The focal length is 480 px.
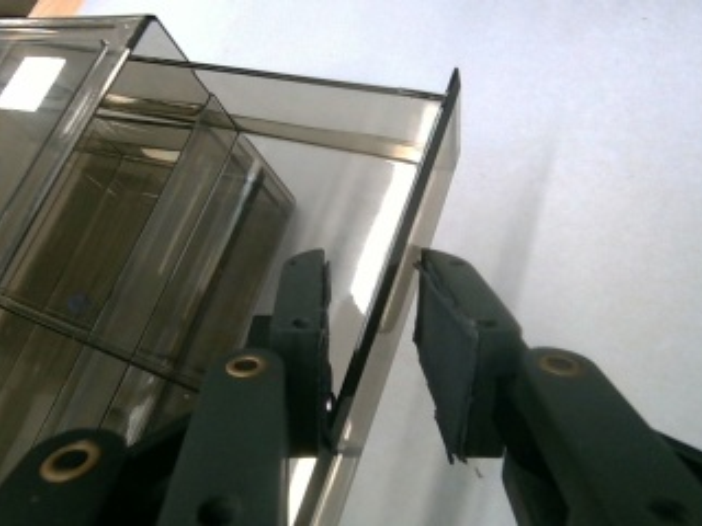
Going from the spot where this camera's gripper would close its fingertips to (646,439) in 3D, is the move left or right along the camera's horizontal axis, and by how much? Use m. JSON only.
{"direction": "right", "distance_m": 0.031}

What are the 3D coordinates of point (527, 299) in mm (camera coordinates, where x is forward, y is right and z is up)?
(173, 62, -13)

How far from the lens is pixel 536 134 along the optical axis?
196 mm

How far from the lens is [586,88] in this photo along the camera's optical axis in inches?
7.79

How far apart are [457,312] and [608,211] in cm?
12.3

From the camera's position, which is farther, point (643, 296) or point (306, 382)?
point (643, 296)

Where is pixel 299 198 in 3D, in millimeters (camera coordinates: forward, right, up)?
(214, -24, 29)

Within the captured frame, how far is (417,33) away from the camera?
0.233 m

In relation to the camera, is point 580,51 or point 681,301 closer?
point 681,301

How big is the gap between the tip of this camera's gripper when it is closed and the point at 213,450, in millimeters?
63

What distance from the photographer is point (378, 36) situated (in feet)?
0.783

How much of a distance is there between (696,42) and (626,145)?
0.172 ft

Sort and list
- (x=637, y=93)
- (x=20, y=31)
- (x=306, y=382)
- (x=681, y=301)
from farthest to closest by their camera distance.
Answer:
(x=637, y=93)
(x=681, y=301)
(x=20, y=31)
(x=306, y=382)

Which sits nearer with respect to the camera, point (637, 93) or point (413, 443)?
point (413, 443)

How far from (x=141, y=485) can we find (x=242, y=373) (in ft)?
0.065

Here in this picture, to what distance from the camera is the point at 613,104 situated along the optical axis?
192mm

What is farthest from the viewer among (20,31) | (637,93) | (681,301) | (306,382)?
(637,93)

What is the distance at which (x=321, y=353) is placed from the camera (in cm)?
7.9

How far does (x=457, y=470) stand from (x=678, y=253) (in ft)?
0.342

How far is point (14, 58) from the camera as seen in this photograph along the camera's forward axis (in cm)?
13.6

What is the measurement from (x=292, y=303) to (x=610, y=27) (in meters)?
0.200

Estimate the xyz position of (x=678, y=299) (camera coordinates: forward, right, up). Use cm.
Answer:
(16.1, 10.7, -1.2)

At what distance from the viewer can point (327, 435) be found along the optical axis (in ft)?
0.270

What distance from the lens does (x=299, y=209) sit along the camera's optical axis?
0.212 m

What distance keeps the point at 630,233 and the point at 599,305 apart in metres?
0.029

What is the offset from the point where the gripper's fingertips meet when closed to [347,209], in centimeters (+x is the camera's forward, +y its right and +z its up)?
(9.2, -0.5, 3.1)

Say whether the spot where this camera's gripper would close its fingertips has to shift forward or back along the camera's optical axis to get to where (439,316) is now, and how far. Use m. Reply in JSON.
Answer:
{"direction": "back", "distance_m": 0.023}
